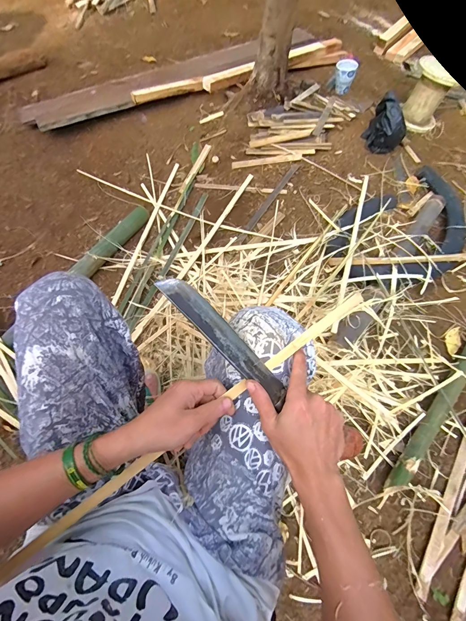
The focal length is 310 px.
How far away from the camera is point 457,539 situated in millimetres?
674

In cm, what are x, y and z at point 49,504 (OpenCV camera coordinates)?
(-20.5, 21.6, 34.2)

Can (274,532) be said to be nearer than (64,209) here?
Yes

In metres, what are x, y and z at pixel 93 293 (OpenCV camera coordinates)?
(-0.194, -0.023, 0.429)

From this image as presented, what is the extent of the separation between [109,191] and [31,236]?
1.015 feet

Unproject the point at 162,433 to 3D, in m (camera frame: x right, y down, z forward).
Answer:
(-0.081, 0.142, 0.355)

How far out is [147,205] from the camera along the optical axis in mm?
1093

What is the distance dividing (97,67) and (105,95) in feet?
1.08

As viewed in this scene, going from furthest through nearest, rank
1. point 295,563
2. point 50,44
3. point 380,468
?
1. point 50,44
2. point 380,468
3. point 295,563

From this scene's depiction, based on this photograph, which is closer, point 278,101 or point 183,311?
point 183,311

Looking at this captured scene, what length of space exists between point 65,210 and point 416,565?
1406 mm

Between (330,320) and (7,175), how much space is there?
137.5 centimetres

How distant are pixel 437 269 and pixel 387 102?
0.65 metres

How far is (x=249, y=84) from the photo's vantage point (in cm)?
115.6

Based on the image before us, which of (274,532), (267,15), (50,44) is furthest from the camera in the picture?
(50,44)

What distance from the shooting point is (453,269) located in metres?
1.00

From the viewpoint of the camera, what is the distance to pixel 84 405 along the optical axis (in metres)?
0.42

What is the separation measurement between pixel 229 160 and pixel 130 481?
3.572ft

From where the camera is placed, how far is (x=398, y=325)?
2.984 feet

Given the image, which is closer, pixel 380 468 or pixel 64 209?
pixel 380 468

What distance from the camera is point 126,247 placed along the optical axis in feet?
3.32

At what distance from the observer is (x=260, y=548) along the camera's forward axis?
0.39 meters

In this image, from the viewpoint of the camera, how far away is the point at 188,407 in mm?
379
